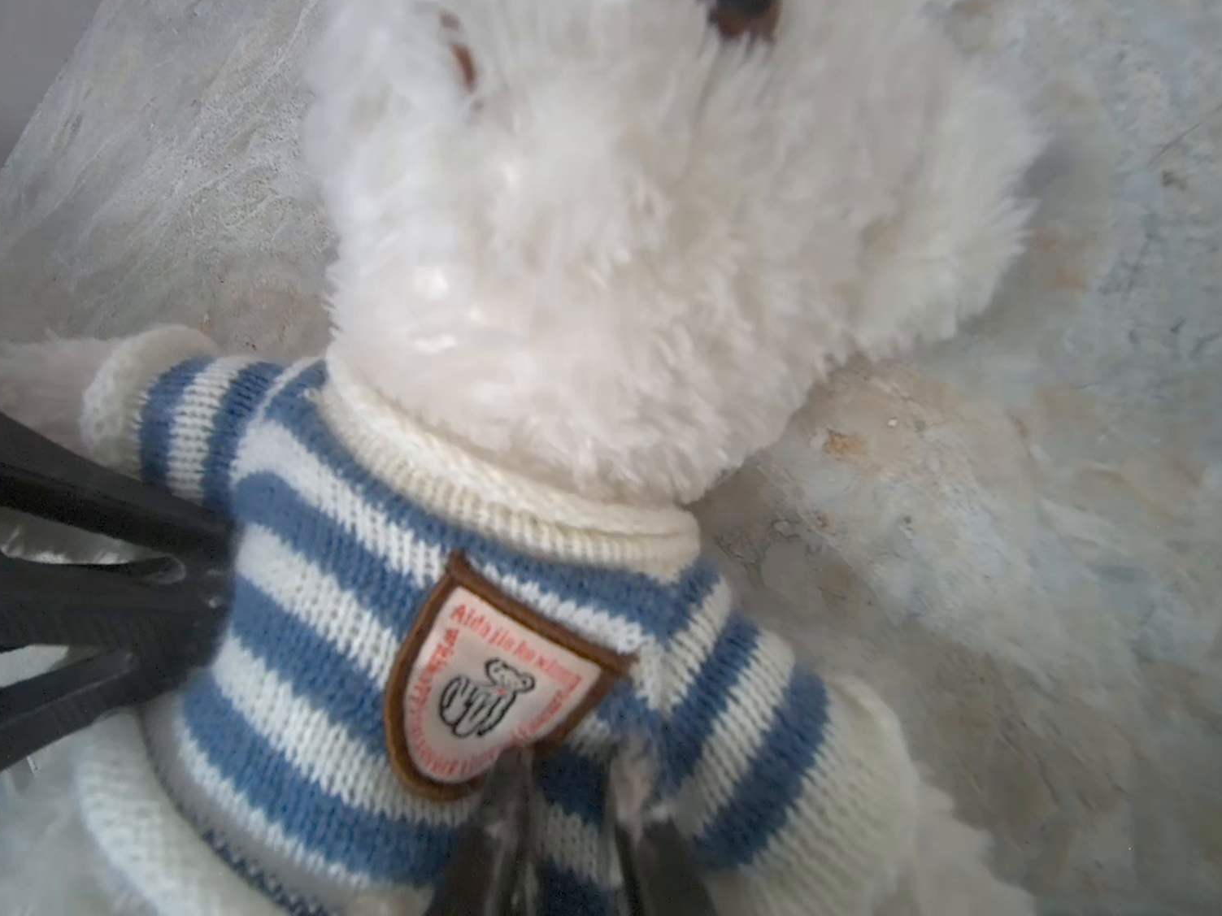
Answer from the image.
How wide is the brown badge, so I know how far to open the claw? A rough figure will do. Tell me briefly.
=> 0.03 meters, roughly.
